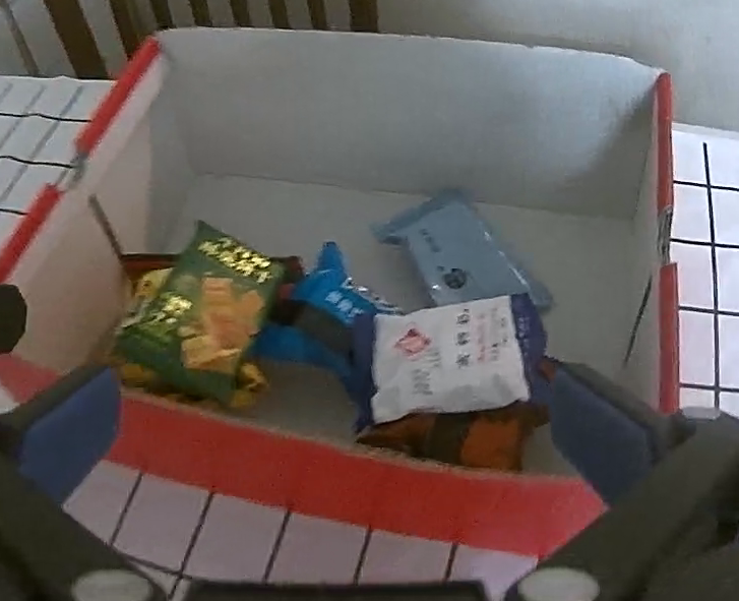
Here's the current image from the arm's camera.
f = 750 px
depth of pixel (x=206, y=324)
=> 314 mm.
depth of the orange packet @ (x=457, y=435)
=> 291 mm.
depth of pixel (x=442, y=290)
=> 377 mm.
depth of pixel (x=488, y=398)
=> 284 mm.
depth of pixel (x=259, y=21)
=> 1013 mm.
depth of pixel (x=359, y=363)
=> 328 mm.
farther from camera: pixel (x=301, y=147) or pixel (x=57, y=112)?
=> Pixel (x=57, y=112).
